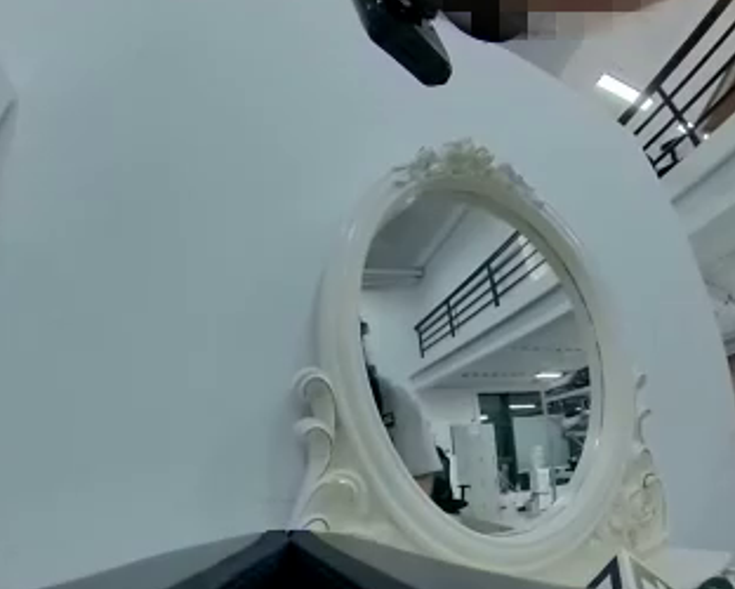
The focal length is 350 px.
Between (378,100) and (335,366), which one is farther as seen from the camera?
(378,100)

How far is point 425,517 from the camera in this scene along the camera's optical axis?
0.393 metres

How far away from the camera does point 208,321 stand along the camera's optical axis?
46.7cm

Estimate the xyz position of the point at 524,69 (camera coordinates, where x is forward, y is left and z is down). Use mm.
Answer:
(1073, -517, -715)

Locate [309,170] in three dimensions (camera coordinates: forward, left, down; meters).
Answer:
(0.629, 0.097, -0.224)

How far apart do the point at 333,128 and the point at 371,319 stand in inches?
15.90

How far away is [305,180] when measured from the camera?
617 mm

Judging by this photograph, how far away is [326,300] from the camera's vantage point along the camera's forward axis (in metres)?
0.498

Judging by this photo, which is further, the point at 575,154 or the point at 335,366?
the point at 575,154

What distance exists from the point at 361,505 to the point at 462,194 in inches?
22.07

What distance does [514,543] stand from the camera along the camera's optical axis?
0.414 meters

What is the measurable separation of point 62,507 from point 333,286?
49.2cm

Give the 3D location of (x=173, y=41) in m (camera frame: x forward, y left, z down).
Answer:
(0.760, 0.459, -0.688)

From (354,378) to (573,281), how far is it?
490 millimetres

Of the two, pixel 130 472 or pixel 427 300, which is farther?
pixel 427 300

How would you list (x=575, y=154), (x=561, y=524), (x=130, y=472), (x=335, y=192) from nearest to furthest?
(x=130, y=472) < (x=561, y=524) < (x=335, y=192) < (x=575, y=154)

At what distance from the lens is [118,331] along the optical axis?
0.424 metres

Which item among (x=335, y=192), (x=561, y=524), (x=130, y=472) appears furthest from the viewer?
(x=335, y=192)

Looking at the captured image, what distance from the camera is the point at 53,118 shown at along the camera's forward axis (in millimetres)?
569

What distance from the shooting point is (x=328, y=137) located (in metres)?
0.678

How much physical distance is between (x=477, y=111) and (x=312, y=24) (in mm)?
505

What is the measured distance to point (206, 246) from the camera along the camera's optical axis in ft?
1.697

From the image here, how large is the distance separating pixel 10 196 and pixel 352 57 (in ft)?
2.727
